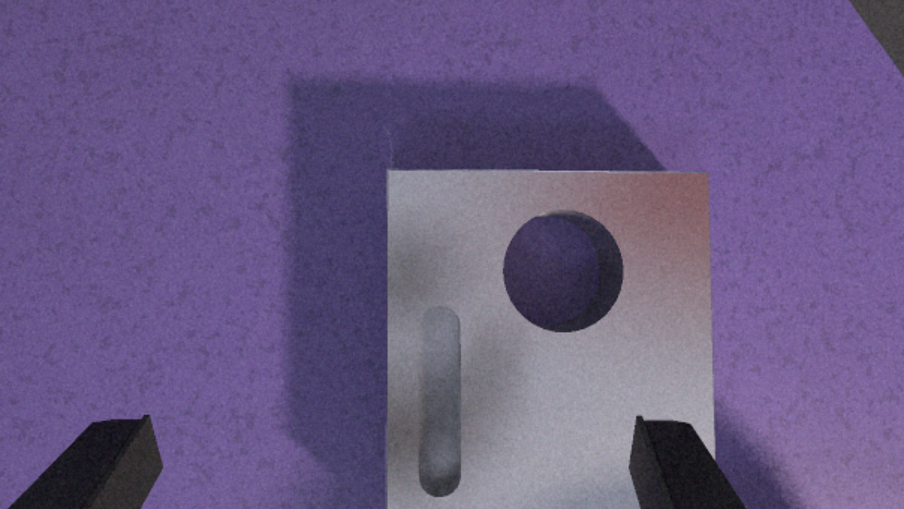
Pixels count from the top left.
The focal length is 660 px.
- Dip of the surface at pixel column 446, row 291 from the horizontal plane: 0 deg
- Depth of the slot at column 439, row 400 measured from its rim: 8 mm
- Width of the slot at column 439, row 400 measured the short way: 11 mm
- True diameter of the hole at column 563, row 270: 33 mm
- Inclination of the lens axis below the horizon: 86 deg
